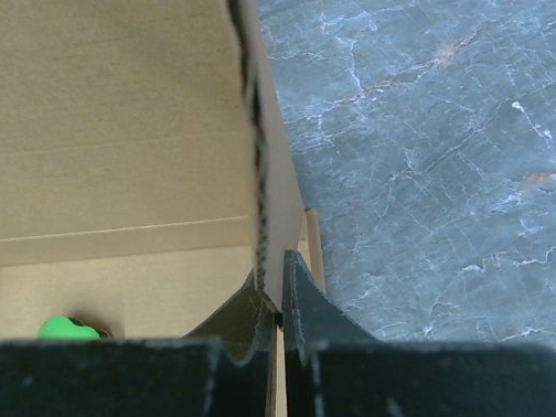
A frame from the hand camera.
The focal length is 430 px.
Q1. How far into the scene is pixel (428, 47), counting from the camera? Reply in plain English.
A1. That's 28.3 cm.

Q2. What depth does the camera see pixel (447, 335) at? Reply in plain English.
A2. It's roughly 23.5 cm from the lens.

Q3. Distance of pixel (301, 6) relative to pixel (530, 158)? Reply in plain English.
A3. Approximately 18.4 cm.

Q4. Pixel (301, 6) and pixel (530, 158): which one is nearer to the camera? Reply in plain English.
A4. Pixel (530, 158) is the nearer one.

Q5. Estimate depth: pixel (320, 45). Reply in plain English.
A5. I'd estimate 29.5 cm.

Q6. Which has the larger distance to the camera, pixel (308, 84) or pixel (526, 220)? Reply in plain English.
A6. Pixel (308, 84).

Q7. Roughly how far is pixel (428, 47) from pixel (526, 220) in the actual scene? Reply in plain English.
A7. approx 12.8 cm

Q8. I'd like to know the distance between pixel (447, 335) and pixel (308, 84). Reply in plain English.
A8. Roughly 17.8 cm.

